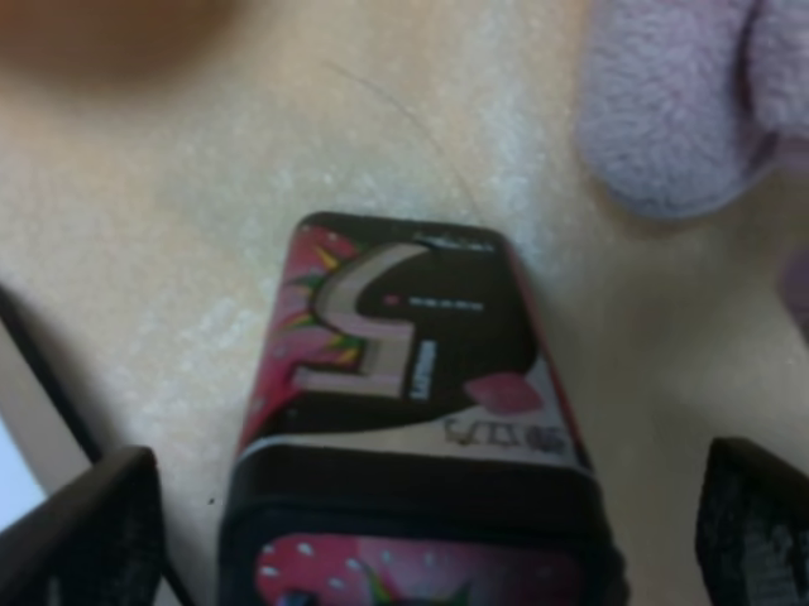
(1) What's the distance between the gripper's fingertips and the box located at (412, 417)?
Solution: Close to 3.5 centimeters.
